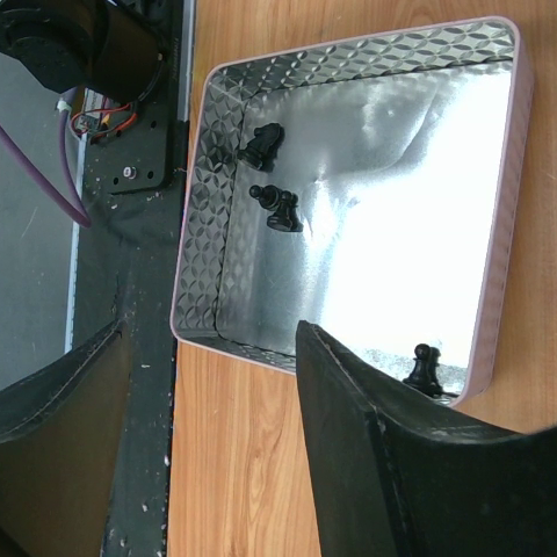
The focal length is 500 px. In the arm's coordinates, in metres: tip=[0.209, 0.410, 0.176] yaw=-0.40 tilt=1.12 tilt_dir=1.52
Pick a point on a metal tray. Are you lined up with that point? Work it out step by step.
Metal tray: pixel (399, 105)
Where the gripper would land, going straight down: (371, 338)
Error right in the picture ~ 0.024 m
Error up in the picture ~ 0.130 m
Picture right, in the arm's axes = (cos(yaw), sin(yaw)) = (cos(-0.40), sin(-0.40)) = (0.921, -0.389)
Picture up, in the arm's axes = (-sin(yaw), cos(yaw)) = (0.389, 0.921)
Move = error right * picture right + error up * picture up = 0.024 * (0.921, -0.389) + 0.130 * (0.389, 0.921) = (0.073, 0.110) m
Target = tip + move = (0.209, 0.410) + (0.073, 0.110) = (0.282, 0.520) m
Length of the move = sqrt(0.073**2 + 0.110**2) = 0.132 m
Lined up (within 0.02 m)? 0.132 >= 0.02, so no
